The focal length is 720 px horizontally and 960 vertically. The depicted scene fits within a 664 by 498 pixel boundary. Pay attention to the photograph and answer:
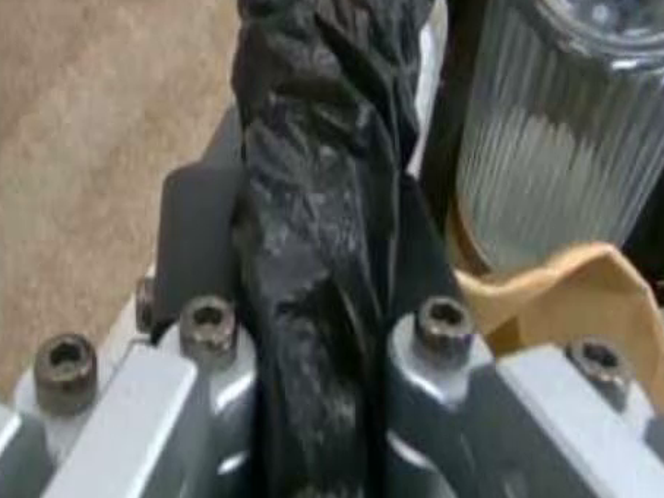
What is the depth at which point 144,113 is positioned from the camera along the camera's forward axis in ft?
2.319

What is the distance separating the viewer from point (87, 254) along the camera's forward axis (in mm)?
613

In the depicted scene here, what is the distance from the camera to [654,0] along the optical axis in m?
0.166

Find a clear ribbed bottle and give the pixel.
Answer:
(590, 84)

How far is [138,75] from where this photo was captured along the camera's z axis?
0.716m

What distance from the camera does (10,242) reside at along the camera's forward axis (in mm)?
560

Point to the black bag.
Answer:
[331,72]
